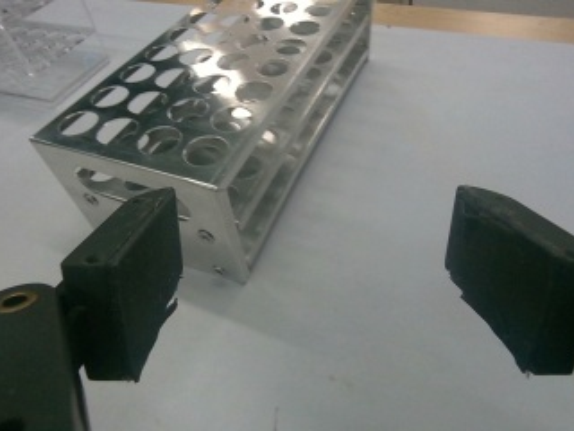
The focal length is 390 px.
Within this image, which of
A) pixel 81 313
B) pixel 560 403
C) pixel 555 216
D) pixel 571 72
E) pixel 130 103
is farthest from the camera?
pixel 571 72

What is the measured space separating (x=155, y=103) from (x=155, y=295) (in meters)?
0.136

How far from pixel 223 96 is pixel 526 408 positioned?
0.193m

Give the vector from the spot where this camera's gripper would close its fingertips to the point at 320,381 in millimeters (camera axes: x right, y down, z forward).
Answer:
(6, 67, 61)

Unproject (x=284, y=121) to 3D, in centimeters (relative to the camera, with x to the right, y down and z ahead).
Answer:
(-0.2, -5.3, 22.1)

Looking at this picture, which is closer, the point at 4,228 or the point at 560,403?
the point at 560,403

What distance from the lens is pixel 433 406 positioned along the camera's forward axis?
0.536ft

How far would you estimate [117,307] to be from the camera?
0.069 meters

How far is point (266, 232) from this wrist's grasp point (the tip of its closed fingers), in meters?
0.110

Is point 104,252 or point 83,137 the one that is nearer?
point 104,252

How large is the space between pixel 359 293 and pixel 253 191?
0.247ft

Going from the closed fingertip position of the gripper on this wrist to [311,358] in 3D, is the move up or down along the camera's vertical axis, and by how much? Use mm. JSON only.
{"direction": "down", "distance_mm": 59}

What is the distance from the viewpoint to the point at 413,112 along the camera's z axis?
0.970ft

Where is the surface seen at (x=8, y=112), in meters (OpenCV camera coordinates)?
(-0.244, -0.090, 0.337)

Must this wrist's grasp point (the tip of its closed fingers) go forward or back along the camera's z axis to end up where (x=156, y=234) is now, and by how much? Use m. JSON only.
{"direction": "back", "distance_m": 0.028}

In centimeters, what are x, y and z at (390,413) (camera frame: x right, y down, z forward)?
(4.3, 8.3, 16.3)

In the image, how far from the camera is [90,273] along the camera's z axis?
0.221 feet

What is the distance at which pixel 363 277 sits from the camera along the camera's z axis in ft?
0.677

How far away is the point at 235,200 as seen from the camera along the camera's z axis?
18.7 centimetres

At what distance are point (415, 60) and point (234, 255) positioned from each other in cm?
26.1

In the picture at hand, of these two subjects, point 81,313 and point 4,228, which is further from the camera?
point 4,228

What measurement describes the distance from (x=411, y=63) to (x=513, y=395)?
10.78 inches

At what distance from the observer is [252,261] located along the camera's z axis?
0.208 metres

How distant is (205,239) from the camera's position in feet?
0.617

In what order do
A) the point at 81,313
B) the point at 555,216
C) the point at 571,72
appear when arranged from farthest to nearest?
the point at 571,72 > the point at 555,216 > the point at 81,313

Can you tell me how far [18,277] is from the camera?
0.220m
